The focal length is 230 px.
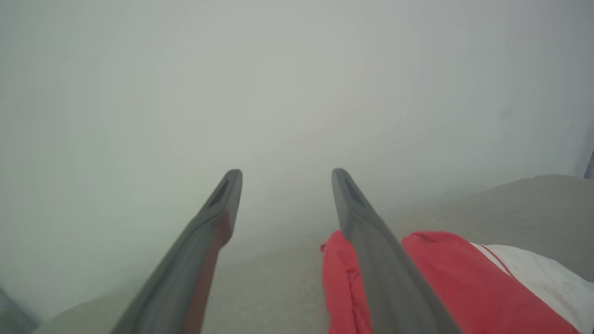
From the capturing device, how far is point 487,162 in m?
0.66

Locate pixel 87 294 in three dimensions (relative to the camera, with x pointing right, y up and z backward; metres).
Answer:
(-0.515, -0.335, -0.529)

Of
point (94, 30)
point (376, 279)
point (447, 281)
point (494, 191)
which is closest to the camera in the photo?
point (376, 279)

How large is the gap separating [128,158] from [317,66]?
1.425ft

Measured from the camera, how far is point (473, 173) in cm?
66.2

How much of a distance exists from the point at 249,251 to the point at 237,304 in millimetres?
282

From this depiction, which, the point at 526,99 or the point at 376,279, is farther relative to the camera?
the point at 526,99

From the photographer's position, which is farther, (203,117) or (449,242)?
(203,117)

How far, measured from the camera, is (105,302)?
0.34 metres

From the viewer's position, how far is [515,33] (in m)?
0.56

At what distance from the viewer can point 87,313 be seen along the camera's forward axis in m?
0.32

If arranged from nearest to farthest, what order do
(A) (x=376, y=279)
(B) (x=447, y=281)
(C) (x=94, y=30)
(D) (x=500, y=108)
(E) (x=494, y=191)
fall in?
(A) (x=376, y=279)
(B) (x=447, y=281)
(C) (x=94, y=30)
(E) (x=494, y=191)
(D) (x=500, y=108)

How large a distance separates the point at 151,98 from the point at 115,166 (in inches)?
6.36

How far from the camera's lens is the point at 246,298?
306 mm

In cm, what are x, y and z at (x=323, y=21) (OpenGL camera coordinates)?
(5.7, 28.2, -45.4)

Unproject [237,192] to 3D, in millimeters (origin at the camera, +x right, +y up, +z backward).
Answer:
(-24, -14, -96)

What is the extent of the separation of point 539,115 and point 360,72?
63.5 cm

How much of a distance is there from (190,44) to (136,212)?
1.229 feet

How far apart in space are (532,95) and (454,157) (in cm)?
31.4

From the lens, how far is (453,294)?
23.5cm

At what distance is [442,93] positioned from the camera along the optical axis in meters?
0.56

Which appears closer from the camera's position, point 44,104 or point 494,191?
point 44,104

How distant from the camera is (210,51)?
429 mm
